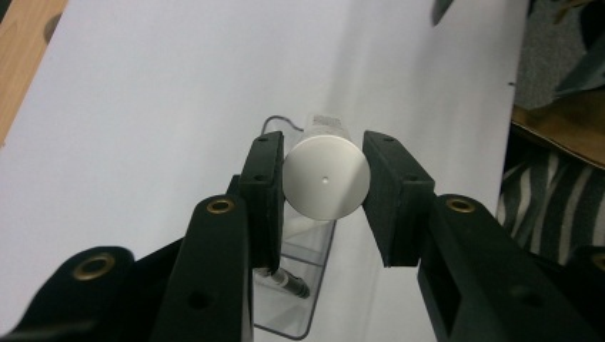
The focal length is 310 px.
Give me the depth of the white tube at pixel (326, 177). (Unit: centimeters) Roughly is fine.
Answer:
approximately 10 centimeters
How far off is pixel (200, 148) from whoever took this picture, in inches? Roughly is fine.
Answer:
approximately 12 inches
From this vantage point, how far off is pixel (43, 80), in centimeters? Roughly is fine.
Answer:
approximately 34 centimeters
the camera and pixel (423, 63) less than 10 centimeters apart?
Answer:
no
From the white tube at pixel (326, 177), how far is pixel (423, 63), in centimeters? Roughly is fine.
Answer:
approximately 26 centimeters
